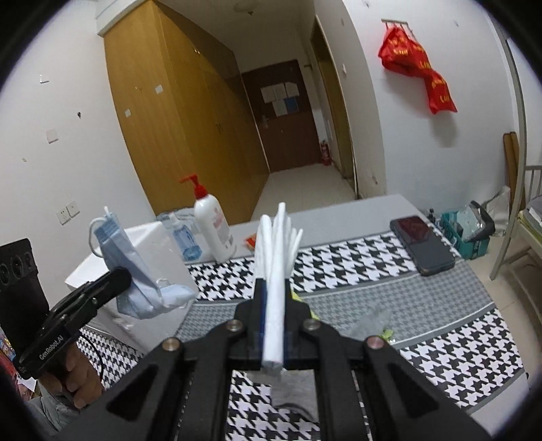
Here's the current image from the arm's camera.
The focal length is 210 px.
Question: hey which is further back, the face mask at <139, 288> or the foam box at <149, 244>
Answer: the foam box

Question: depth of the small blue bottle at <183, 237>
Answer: 470 mm

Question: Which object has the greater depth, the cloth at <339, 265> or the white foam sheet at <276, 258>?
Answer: the cloth

